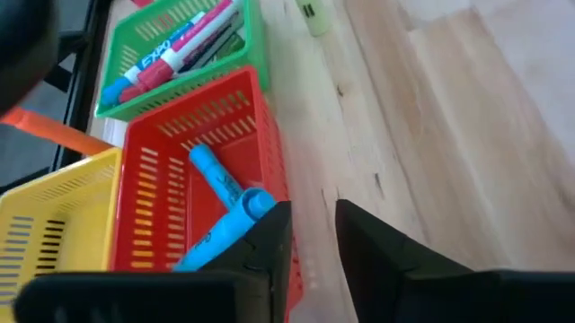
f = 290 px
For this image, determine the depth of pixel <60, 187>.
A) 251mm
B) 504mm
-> A)
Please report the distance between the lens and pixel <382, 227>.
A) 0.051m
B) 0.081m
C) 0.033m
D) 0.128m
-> B)
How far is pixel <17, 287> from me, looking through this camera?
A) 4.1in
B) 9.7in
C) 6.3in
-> B)
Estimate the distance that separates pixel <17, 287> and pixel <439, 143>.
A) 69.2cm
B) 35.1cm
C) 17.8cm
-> B)
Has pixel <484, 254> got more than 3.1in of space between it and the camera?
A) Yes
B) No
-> A)
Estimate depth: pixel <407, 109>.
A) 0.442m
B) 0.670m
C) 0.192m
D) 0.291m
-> C)
